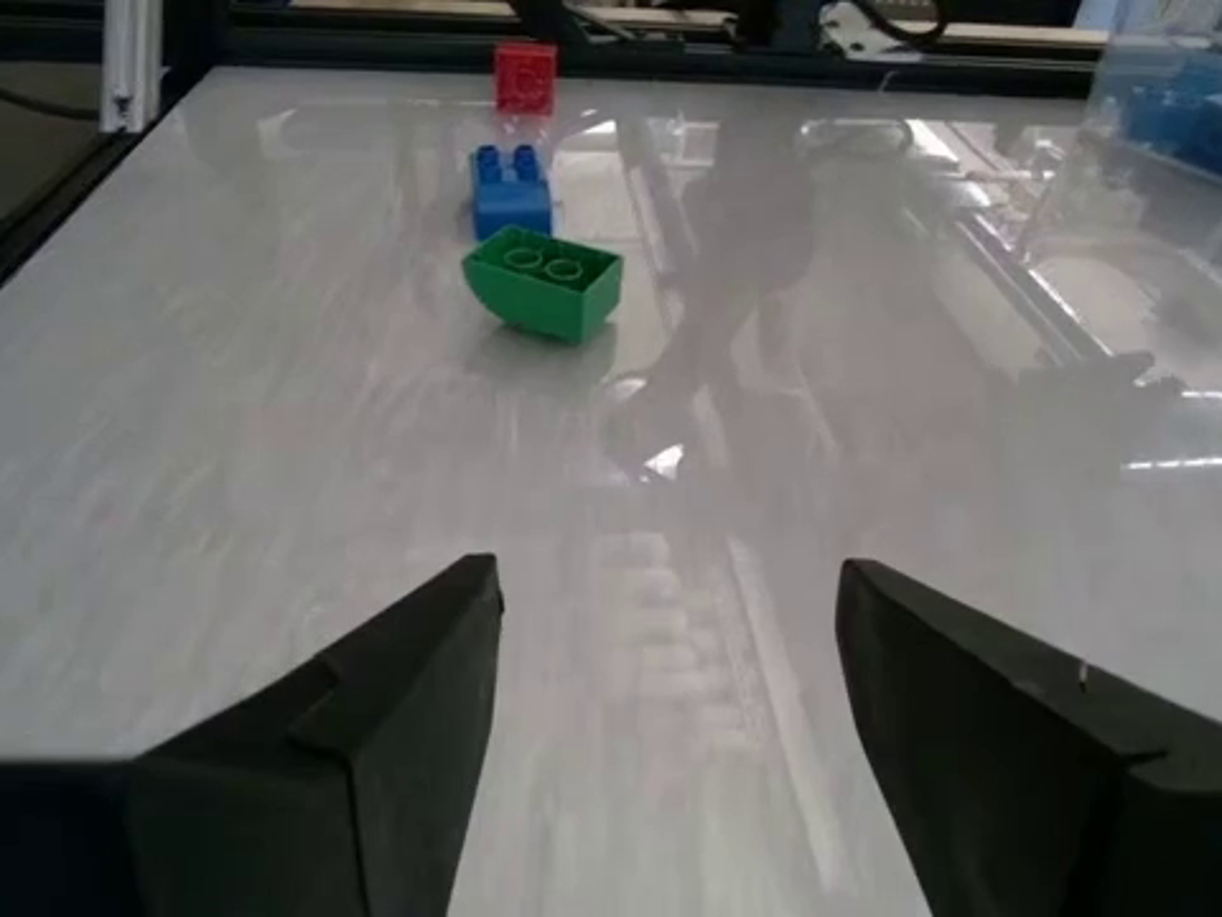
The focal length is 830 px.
[request] Before I go further, how long is the green block at pixel x=543, y=278?
[a] 54 millimeters
[b] 25 millimeters
[reply] [a]
[request] I'd like to know the width of the green block at pixel x=543, y=278.
[a] 9 millimeters
[b] 17 millimeters
[c] 34 millimeters
[reply] [c]
[request] The green block at pixel x=543, y=278 is how far from the red block at pixel x=525, y=62?
[a] 225 millimeters
[b] 358 millimeters
[reply] [a]
